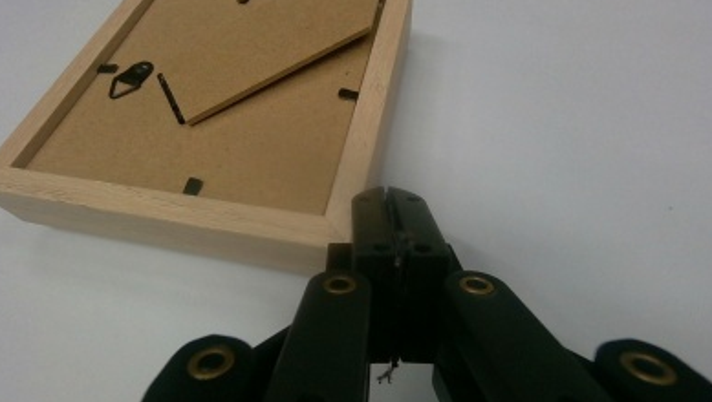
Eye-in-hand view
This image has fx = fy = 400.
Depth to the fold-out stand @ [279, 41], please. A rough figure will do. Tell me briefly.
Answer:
From the lens, the fold-out stand @ [279, 41] is about 148 millimetres away.
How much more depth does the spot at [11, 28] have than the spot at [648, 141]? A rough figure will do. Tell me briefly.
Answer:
Measured from the camera, the spot at [11, 28] sits behind the spot at [648, 141] by 65 millimetres.
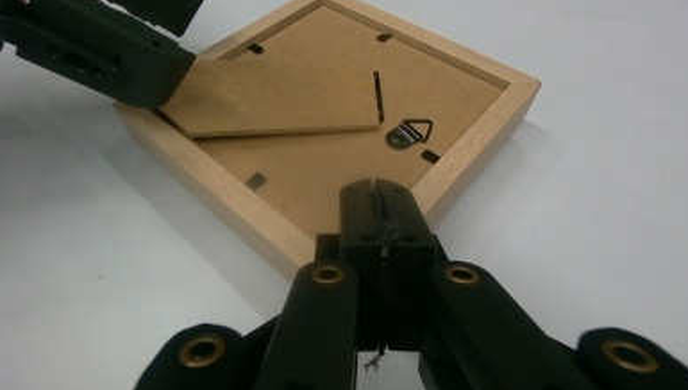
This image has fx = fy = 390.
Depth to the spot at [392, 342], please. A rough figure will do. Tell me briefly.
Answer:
From the lens, the spot at [392, 342] is about 76 millimetres away.
